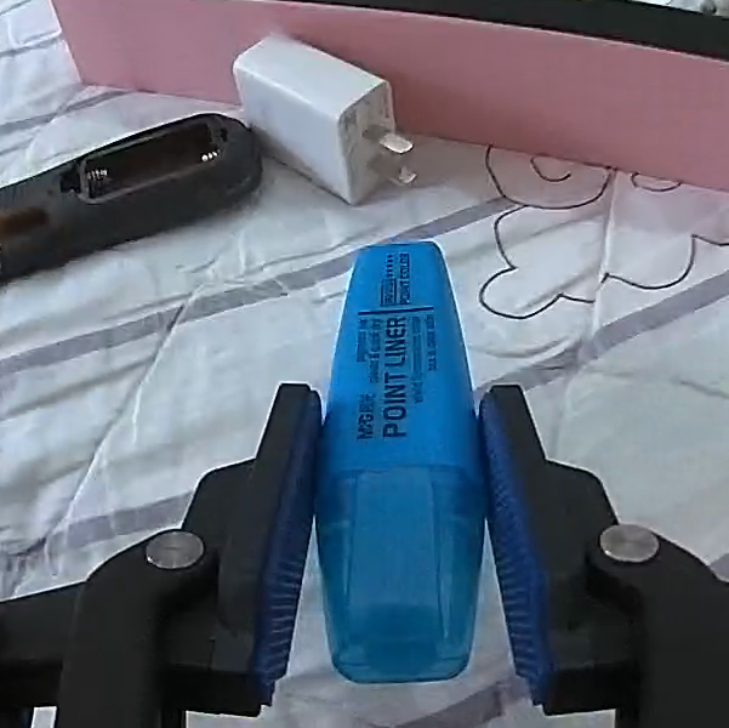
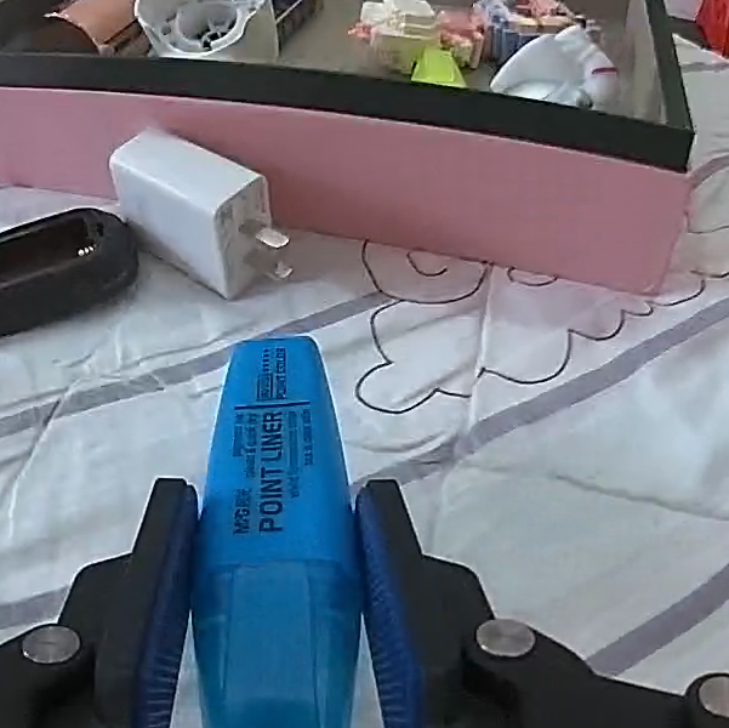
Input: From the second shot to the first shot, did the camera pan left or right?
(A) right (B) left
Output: (B) left
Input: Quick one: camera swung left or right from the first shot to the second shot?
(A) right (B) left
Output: (A) right
